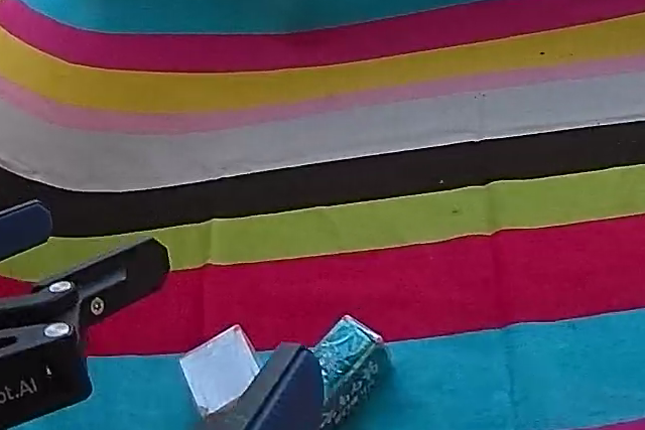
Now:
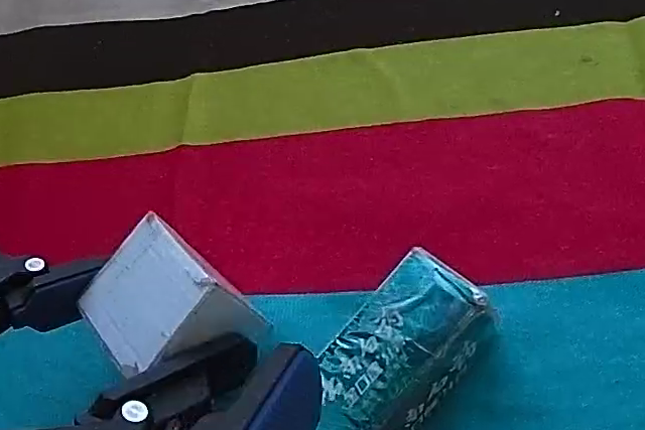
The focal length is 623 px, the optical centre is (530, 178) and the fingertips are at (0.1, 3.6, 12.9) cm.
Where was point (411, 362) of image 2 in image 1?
[342, 371]
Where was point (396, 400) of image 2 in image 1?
[333, 391]
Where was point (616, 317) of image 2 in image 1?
[459, 356]
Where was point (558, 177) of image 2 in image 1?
[431, 281]
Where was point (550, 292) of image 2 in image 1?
[422, 344]
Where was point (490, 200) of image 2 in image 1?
[391, 295]
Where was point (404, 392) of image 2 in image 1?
[338, 387]
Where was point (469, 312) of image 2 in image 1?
[374, 345]
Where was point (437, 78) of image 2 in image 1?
[365, 224]
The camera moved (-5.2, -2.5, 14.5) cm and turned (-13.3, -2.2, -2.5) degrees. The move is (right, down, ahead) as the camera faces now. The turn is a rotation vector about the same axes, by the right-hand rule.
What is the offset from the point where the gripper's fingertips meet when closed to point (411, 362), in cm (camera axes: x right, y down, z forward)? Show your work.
In image 1: (342, 371)
Lens distortion: too large to triangulate
Estimated depth ≈ 14.7 cm
Right of the camera ≈ -2.9 cm
Down from the camera ≈ 4.5 cm
Offset = (right, down, depth) - fingertips = (-2.9, 4.5, 14.7) - (0.1, 3.6, 12.9) = (-3.0, 0.9, 1.8) cm
Is that point where the fingertips would close? maybe
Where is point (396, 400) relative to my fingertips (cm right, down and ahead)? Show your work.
In image 1: (333, 391)
Lens distortion: too large to triangulate
Estimated depth ≈ 14.4 cm
Right of the camera ≈ -3.3 cm
Down from the camera ≈ 5.5 cm
Offset = (right, down, depth) - fingertips = (-3.3, 5.5, 14.4) - (0.1, 3.6, 12.9) = (-3.4, 1.9, 1.5) cm
Is that point where the fingertips would close? no
